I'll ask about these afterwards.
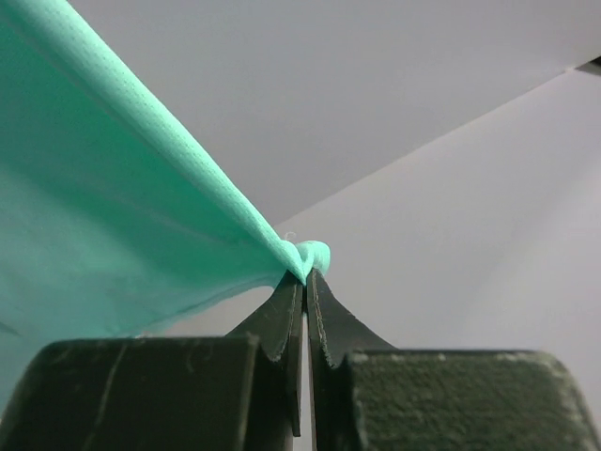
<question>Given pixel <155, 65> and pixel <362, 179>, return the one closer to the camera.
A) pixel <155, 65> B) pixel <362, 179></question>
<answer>A</answer>
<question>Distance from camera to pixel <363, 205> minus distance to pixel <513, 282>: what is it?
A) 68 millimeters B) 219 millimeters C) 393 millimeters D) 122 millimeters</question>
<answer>B</answer>
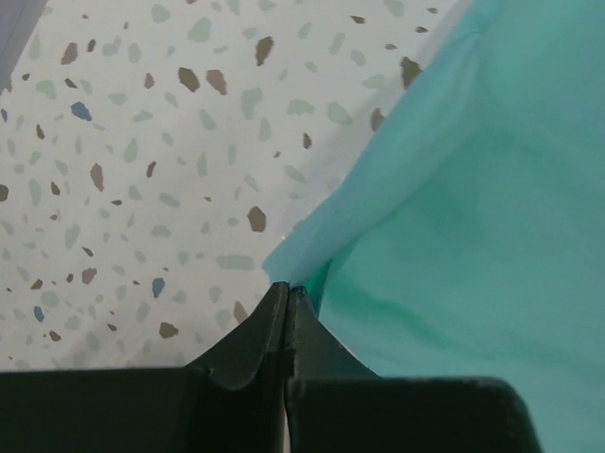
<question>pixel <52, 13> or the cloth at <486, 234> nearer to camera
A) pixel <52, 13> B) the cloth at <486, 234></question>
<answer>B</answer>
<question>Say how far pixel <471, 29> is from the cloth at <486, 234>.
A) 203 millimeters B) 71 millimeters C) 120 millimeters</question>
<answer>C</answer>
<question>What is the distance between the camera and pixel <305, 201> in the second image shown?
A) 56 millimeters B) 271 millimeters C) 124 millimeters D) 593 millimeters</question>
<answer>B</answer>
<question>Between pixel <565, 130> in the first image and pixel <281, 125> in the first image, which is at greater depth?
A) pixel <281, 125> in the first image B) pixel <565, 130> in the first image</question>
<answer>A</answer>
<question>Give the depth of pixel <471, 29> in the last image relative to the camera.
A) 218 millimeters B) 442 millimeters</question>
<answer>A</answer>
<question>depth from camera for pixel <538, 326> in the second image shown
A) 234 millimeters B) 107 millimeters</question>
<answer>A</answer>
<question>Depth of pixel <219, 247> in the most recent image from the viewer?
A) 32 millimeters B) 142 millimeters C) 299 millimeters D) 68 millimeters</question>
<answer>C</answer>
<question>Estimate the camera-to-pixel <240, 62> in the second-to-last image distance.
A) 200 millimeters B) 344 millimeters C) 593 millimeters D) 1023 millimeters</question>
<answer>C</answer>
